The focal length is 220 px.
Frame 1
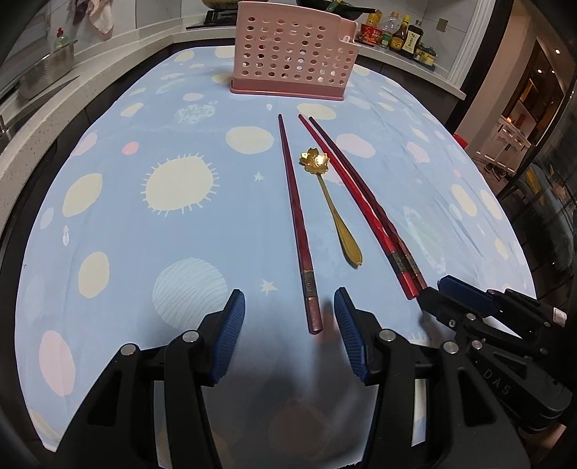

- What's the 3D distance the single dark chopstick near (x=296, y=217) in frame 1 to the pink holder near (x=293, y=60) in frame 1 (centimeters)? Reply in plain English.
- From the single dark chopstick near (x=296, y=217) in frame 1 to the pink holder near (x=293, y=60) in frame 1 it is 24.0cm.
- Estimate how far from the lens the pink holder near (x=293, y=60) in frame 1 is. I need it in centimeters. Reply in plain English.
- Relative to the camera, the pink holder near (x=293, y=60) in frame 1 sits at a depth of 24.1cm.
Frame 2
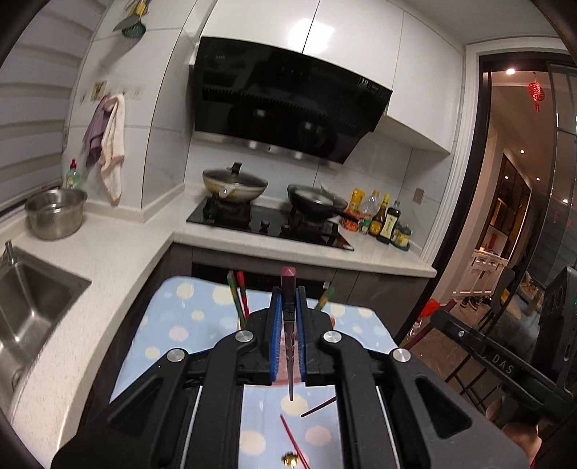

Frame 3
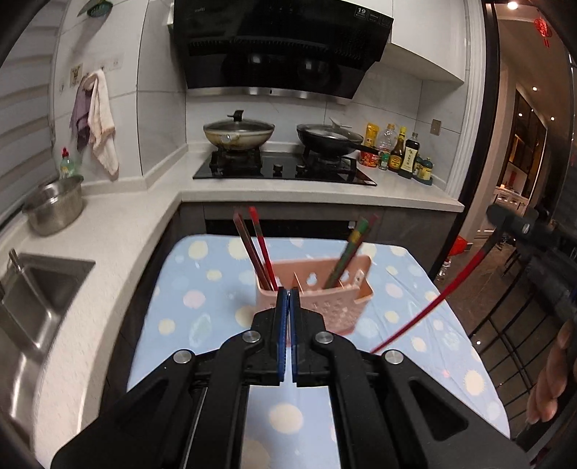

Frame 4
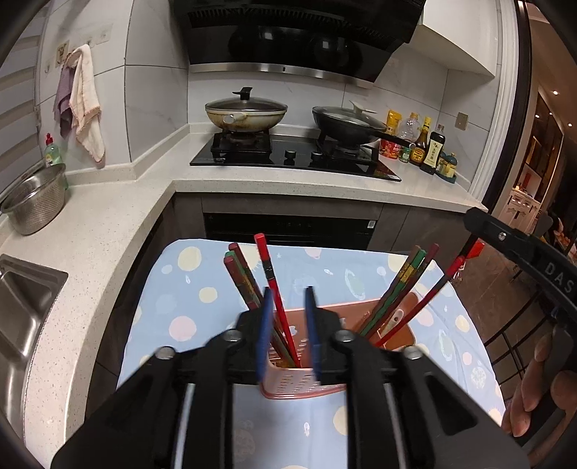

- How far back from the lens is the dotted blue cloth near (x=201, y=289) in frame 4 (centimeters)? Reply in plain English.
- The z-distance from the camera to the dotted blue cloth near (x=201, y=289) in frame 4 is 36.6cm.
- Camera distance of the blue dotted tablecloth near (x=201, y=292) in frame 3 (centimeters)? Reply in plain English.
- From the lens, the blue dotted tablecloth near (x=201, y=292) in frame 3 is about 41.8cm away.
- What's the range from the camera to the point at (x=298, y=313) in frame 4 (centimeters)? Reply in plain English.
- The point at (x=298, y=313) in frame 4 is at a depth of 20.6cm.
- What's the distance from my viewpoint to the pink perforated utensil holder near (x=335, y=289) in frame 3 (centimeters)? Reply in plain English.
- The pink perforated utensil holder near (x=335, y=289) in frame 3 appears at a camera distance of 28.2cm.
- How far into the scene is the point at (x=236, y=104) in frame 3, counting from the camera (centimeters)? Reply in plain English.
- The point at (x=236, y=104) in frame 3 is at a depth of 104.4cm.
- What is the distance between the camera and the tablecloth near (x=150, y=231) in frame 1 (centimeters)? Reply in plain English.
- From where the picture was taken, the tablecloth near (x=150, y=231) in frame 1 is about 13.9cm away.
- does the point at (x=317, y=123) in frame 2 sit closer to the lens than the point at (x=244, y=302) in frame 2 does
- no
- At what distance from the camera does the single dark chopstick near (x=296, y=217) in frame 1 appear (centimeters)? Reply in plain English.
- Relative to the camera, the single dark chopstick near (x=296, y=217) in frame 1 sits at a depth of 16.5cm.
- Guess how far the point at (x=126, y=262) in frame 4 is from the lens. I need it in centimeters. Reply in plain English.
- The point at (x=126, y=262) in frame 4 lies at roughly 33.6cm from the camera.
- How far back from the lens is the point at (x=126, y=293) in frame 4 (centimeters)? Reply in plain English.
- The photo places the point at (x=126, y=293) in frame 4 at a depth of 32.3cm.
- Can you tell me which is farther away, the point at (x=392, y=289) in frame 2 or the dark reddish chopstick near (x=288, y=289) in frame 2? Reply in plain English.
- Of the point at (x=392, y=289) in frame 2 and the dark reddish chopstick near (x=288, y=289) in frame 2, the one farther from the camera is the point at (x=392, y=289) in frame 2.
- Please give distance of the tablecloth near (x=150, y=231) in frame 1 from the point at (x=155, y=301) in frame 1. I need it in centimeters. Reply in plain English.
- In the real scene, the tablecloth near (x=150, y=231) in frame 1 and the point at (x=155, y=301) in frame 1 are separated by 5.2cm, point to point.
